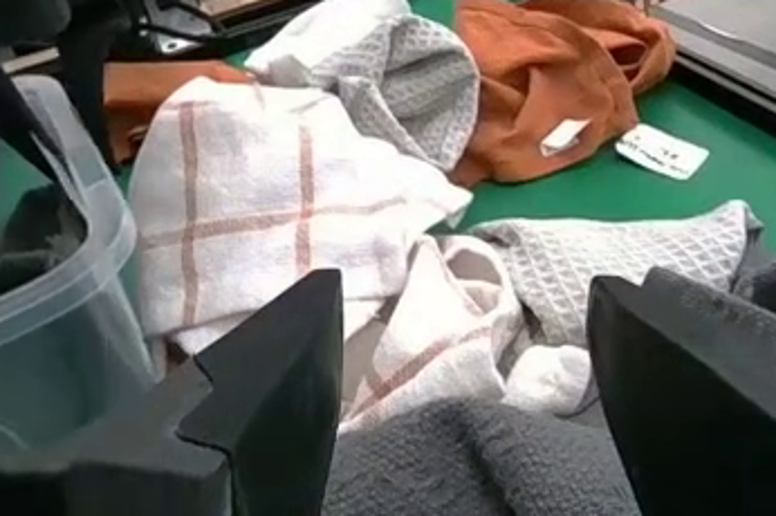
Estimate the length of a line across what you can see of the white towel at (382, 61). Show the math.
Real size ≈ 13.1 cm
Opposite edges: (299, 18), (476, 111)
Apparent size = sqrt((476 - 299)^2 + (111 - 18)^2) = 200 px
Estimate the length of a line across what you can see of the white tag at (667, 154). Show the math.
Real size ≈ 4.9 cm
Opposite edges: (624, 137), (697, 167)
Apparent size = sqrt((697 - 624)^2 + (167 - 137)^2) = 79 px
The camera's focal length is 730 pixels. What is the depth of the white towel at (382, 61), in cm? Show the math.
Depth = focal length * real size / apparent size = 730 * 13.1 / 200 = 47.8 cm
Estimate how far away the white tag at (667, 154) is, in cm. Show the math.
Depth = focal length * real size / apparent size = 730 * 4.9 / 79 = 45.3 cm
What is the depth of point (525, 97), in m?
0.474
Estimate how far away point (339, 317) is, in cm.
9.6
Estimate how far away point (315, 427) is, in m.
0.084
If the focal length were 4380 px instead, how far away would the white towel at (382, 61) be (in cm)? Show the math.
Depth = focal length * real size / apparent size = 4380 * 13.1 / 200 = 286.9 cm
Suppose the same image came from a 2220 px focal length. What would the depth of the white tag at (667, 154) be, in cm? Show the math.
Depth = focal length * real size / apparent size = 2220 * 4.9 / 79 = 137.7 cm
